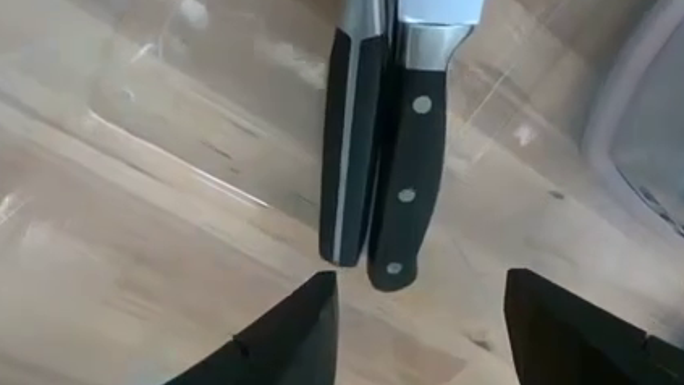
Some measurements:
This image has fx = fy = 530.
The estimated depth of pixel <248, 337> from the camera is 7.6 cm.
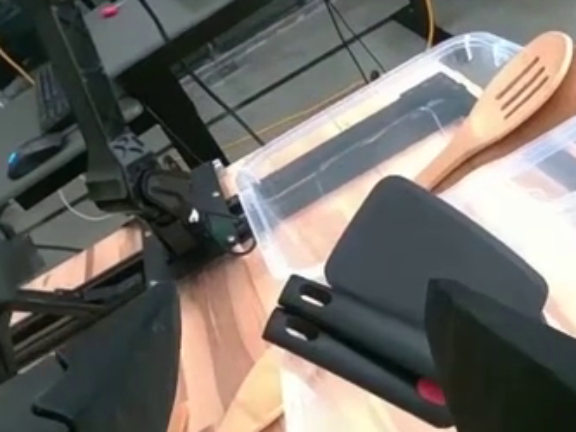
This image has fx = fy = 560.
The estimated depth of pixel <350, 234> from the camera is 32.8 cm.
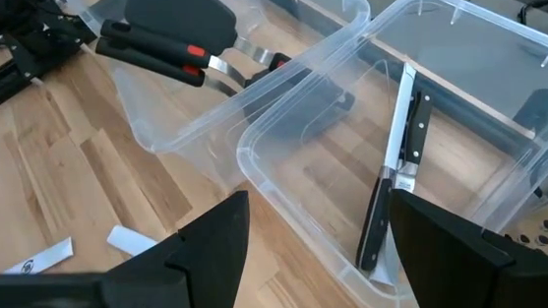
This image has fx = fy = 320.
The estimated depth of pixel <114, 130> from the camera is 52.7 cm.
